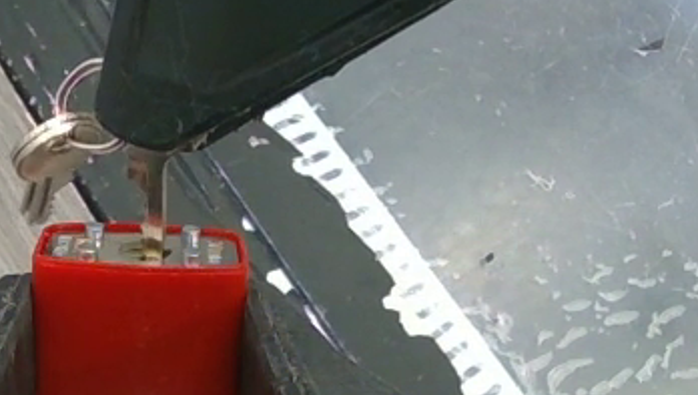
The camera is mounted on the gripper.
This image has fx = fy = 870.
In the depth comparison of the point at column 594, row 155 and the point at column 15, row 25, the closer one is the point at column 15, row 25.
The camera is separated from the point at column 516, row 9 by 546 millimetres.
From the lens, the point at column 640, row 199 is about 510 millimetres away.
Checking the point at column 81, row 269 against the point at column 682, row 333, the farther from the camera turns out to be the point at column 682, row 333.
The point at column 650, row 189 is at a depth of 517 millimetres.
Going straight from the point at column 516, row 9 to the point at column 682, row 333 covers 203 millimetres.
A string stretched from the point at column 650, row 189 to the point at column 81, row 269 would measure 440 millimetres.
